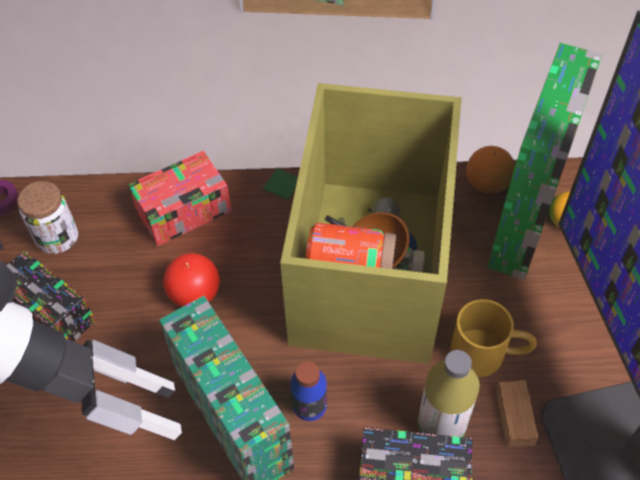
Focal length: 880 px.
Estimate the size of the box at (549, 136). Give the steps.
Actual size ≈ 33.8 cm
Edges: (503, 272), (579, 48)
Size in pixels = √((579 − 503)² + (272 − 48)²) = 237 px
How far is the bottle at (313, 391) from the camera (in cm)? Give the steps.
Actual size ≈ 4.5 cm
Edges: (291, 391), (326, 391)
Size in pixels = 326 − 291 = 35 px
Depth = focal length × actual size ÷ size in pixels = 880 × 4.5 ÷ 35 = 113.1 cm
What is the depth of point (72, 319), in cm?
121.8
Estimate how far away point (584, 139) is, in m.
2.33
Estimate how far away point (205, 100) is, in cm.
242.2
